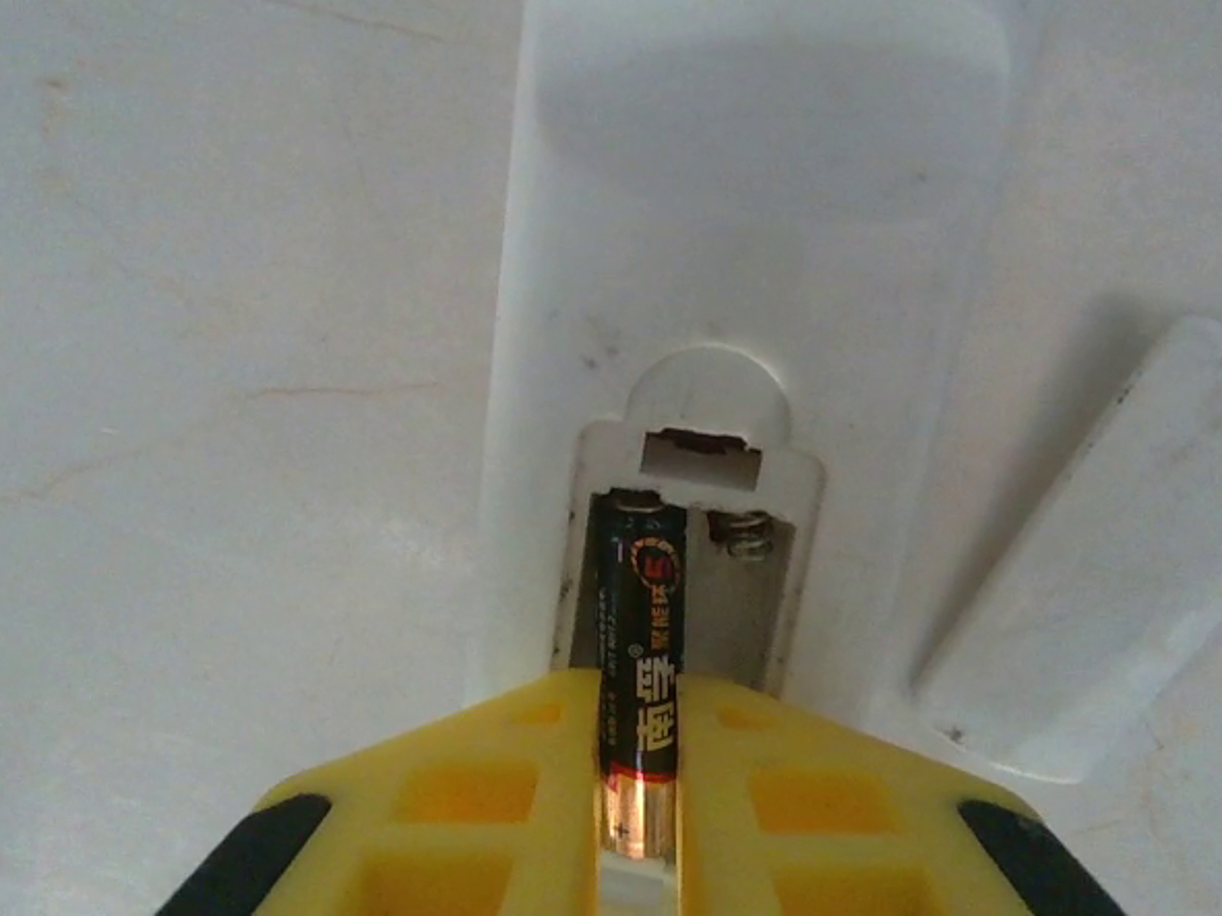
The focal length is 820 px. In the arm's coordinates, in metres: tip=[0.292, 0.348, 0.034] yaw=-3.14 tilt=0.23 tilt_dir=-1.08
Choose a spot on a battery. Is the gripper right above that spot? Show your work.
Battery: at (642, 648)
Where the gripper would land: (642, 710)
Gap right in the image ~ 0.001 m
Gap up in the image ~ 0.012 m
Image right, in the arm's axes = (cos(yaw), sin(yaw)) = (cos(-3.14), sin(-3.14)) = (-1.000, -0.002)
Image up, in the arm's axes = (-sin(yaw), cos(yaw)) = (0.002, -1.000)
Move = gap right * image right + gap up * image up = 0.001 * (-1.000, -0.002) + 0.012 * (0.002, -1.000) = (-0.001, -0.012) m
Goal = tip + move = (0.292, 0.348) + (-0.001, -0.012) = (0.291, 0.336) m
Length of the move = sqrt((-0.001)**2 + (-0.012)**2) = 0.012 m
Lined up (within 0.02 m)? 0.012 < 0.02, so yes
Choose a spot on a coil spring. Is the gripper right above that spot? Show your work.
Coil spring: at (743, 536)
Where the gripper would land: (642, 710)
Gap right in the image ~ 0.011 m
Gap up in the image ~ 0.022 m
Image right, in the arm's axes = (cos(yaw), sin(yaw)) = (cos(-3.14), sin(-3.14)) = (-1.000, -0.002)
Image up, in the arm's axes = (-sin(yaw), cos(yaw)) = (0.002, -1.000)
Move = gap right * image right + gap up * image up = 0.011 * (-1.000, -0.002) + 0.022 * (0.002, -1.000) = (-0.011, -0.022) m
Goal = tip + move = (0.292, 0.348) + (-0.011, -0.022) = (0.281, 0.326) m
Length of the move = sqrt((-0.011)**2 + (-0.022)**2) = 0.025 m
Lined up (within 0.02 m)? 0.025 >= 0.02, so no
